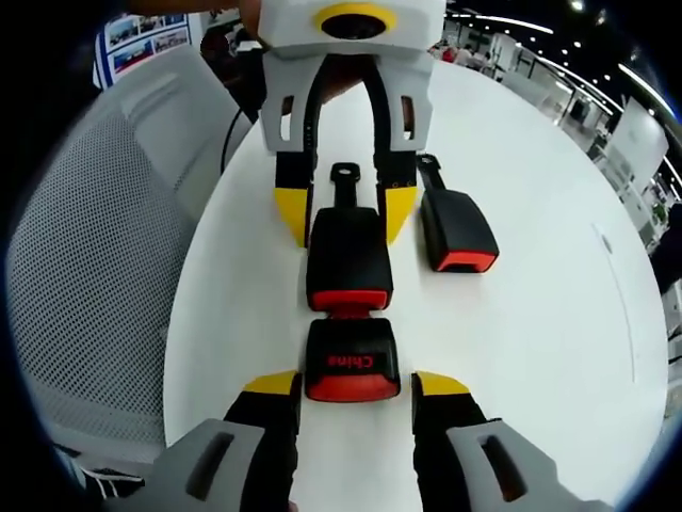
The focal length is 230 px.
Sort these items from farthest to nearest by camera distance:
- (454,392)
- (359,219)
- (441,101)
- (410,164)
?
(441,101), (359,219), (410,164), (454,392)

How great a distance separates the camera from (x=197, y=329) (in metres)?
0.141

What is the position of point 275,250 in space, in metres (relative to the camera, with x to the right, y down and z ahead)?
(-0.059, -0.011, 0.176)

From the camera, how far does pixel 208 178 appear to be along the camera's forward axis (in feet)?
0.802

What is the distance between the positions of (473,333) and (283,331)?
0.139m

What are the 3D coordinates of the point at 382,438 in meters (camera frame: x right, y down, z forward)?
(0.022, 0.112, 0.112)

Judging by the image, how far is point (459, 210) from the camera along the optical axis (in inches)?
6.46

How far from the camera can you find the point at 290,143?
4.68 inches

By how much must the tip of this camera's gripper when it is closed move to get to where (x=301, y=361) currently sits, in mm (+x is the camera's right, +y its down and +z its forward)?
(-35, 2, 11)

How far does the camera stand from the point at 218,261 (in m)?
0.170

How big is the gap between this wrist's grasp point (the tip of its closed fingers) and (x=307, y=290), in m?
0.054

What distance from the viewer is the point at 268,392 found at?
0.080m

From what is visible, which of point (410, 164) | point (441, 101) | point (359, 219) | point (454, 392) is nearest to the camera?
point (454, 392)

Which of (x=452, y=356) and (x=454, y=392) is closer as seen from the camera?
(x=454, y=392)

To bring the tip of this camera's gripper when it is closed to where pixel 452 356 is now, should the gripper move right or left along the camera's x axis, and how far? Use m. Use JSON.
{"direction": "right", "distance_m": 0.070}

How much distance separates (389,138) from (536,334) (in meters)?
0.202

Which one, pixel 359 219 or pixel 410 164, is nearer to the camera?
pixel 410 164

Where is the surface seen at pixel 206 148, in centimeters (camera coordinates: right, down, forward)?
(-19.5, -15.8, 23.7)

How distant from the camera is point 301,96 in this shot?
0.101 metres

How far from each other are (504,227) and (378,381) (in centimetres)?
20.4

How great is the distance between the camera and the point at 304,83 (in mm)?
96

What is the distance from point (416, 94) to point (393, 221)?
3.50 inches

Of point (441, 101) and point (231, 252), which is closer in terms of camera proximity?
point (231, 252)

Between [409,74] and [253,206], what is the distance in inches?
6.87

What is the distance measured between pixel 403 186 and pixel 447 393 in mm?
123

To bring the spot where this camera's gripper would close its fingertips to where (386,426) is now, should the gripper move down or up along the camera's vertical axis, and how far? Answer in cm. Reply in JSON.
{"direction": "down", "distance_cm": 4.2}

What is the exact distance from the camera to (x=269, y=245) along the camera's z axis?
0.178 meters
